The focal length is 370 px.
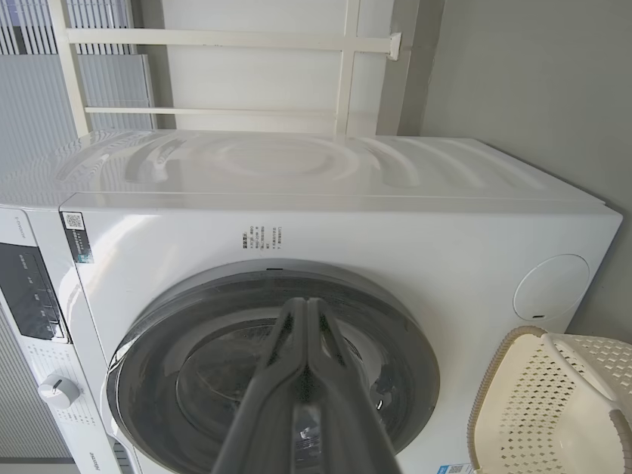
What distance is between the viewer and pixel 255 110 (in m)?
0.937

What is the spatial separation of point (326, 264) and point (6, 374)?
1.417 m

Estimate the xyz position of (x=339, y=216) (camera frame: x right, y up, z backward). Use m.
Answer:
(0.024, 0.022, -0.395)

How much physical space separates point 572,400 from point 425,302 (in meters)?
0.274

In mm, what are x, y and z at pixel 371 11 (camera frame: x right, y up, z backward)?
(134, 551, -920)

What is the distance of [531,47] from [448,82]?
0.244m

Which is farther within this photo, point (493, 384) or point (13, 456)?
point (13, 456)

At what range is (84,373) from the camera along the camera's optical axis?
0.475 metres

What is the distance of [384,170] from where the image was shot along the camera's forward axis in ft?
1.647

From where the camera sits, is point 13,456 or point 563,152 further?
point 13,456

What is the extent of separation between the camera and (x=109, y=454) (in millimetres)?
544

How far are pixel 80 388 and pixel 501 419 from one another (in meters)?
0.605

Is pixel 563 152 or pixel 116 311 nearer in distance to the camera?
pixel 116 311

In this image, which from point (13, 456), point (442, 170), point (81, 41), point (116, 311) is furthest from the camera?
point (13, 456)

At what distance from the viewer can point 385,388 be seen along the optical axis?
0.496m

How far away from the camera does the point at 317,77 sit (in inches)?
36.37

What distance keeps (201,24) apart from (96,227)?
0.721 meters

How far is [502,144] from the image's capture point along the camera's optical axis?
0.657m

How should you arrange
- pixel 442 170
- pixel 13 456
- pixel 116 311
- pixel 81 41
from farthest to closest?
pixel 13 456 → pixel 81 41 → pixel 442 170 → pixel 116 311

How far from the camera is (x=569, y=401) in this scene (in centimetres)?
52.4

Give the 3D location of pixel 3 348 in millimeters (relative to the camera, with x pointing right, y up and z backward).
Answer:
(-1045, -372, -1144)

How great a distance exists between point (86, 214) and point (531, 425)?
25.75 inches

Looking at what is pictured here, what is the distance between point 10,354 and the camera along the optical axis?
1.161m
